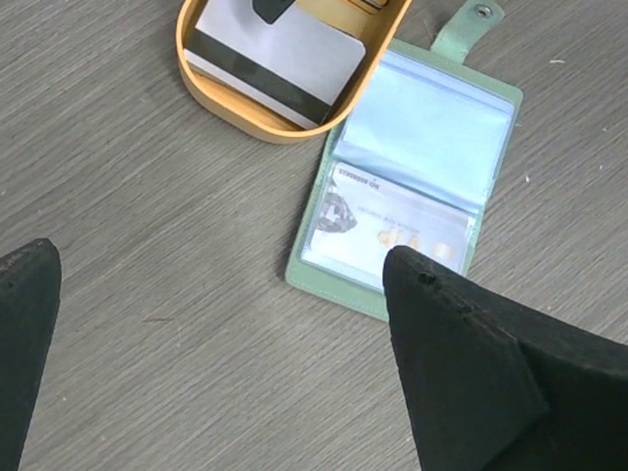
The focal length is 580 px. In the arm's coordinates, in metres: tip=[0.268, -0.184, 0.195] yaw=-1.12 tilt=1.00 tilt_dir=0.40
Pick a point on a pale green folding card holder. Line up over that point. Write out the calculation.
Pale green folding card holder: at (477, 18)
Going straight down, the gripper lands at: (194, 255)
Gap right in the image: about 0.154 m
Gap up in the image: about 0.132 m
Image right, in the arm's axes = (cos(yaw), sin(yaw)) = (cos(-1.12), sin(-1.12)) = (0.436, -0.900)
Image up, in the arm's axes = (-sin(yaw), cos(yaw)) = (0.900, 0.436)
Move = gap right * image right + gap up * image up = 0.154 * (0.436, -0.900) + 0.132 * (0.900, 0.436) = (0.186, -0.081) m
New position = tip + move = (0.268, -0.184) + (0.186, -0.081) = (0.454, -0.265) m
Distance to move = sqrt(0.186^2 + (-0.081)^2) = 0.203 m
Lined up to begin with (within 0.02 m)? 0.203 >= 0.02, so no
